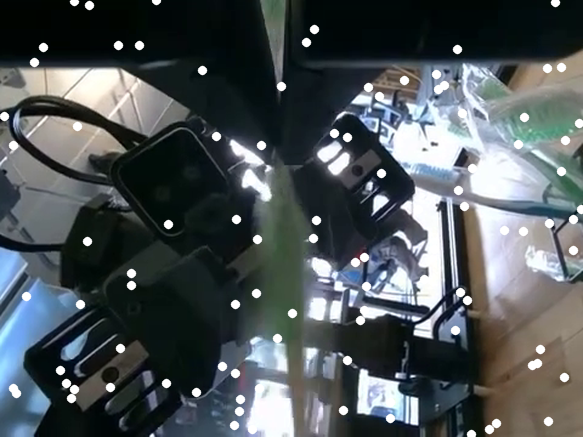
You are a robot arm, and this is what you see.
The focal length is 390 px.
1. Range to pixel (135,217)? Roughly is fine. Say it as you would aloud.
Twenty-six centimetres.
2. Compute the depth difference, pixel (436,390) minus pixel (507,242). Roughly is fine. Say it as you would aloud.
Seven centimetres.
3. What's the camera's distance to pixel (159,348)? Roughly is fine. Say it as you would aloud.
Fifteen centimetres.
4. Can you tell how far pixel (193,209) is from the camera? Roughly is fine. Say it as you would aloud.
Twenty centimetres.
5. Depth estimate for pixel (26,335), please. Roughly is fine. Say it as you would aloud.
Two hundred eighty-three centimetres.
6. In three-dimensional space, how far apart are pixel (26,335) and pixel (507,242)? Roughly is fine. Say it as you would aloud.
Three hundred twenty-six centimetres.
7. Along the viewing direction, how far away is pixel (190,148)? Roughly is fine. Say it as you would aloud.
Twenty centimetres.
